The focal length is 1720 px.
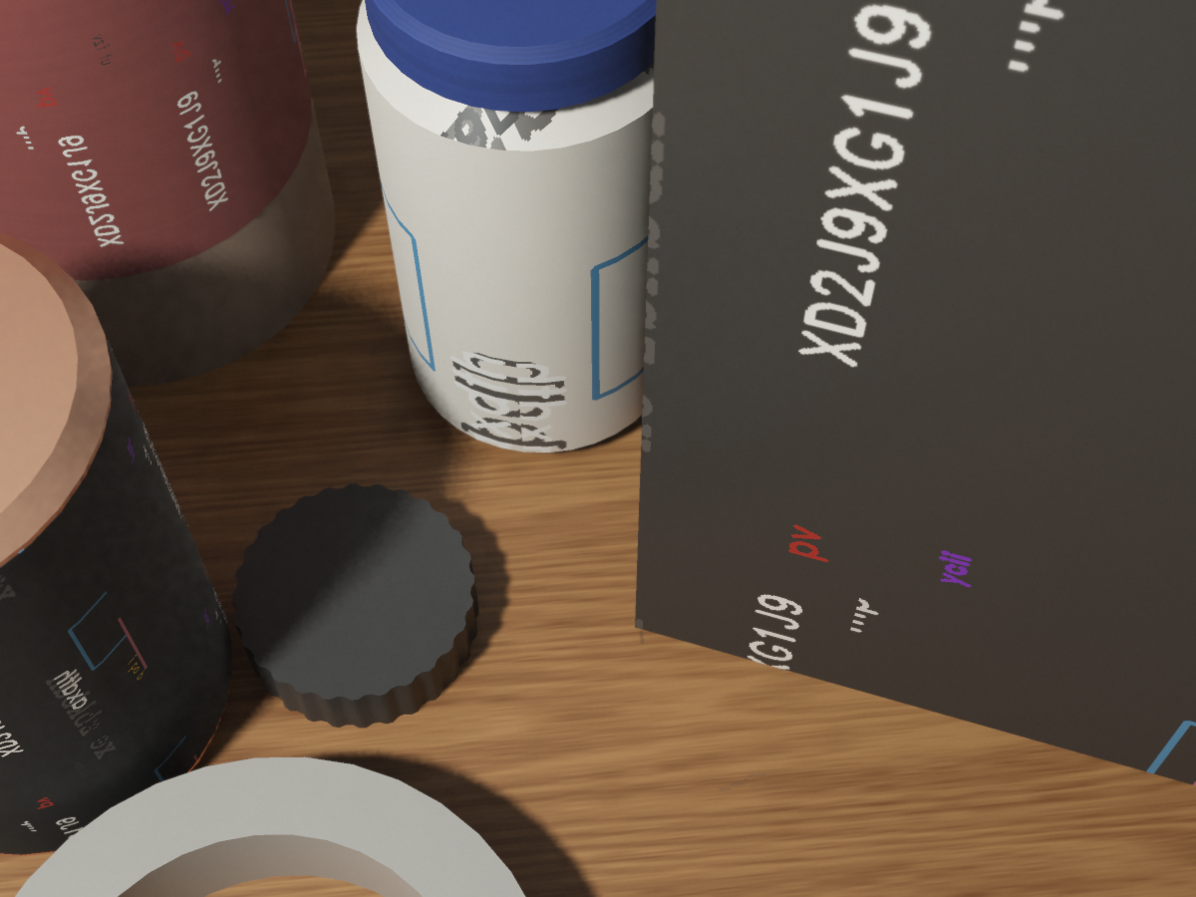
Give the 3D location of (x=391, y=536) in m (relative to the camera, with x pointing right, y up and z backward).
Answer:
(-0.043, -0.018, -0.355)

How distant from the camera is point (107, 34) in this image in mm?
305

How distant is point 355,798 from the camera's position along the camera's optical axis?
31.6 centimetres

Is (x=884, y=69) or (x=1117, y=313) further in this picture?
(x=1117, y=313)

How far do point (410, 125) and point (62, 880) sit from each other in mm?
148

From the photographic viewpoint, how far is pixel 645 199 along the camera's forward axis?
317 millimetres

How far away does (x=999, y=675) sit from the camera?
0.327 m

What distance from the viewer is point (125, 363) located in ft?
1.261

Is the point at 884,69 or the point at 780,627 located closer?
the point at 884,69

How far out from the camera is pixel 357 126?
43.3 cm

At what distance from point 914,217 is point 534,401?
14.3 cm

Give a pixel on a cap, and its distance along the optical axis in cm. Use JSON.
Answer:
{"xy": [357, 605], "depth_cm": 34.7}

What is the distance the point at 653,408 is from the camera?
286 millimetres

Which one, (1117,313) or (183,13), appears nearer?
(1117,313)

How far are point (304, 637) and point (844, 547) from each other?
11.1 centimetres

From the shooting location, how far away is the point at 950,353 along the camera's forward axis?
0.249 meters

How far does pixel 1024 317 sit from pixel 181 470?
0.687ft

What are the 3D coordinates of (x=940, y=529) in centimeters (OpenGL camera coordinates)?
(5.8, -1.4, -29.0)
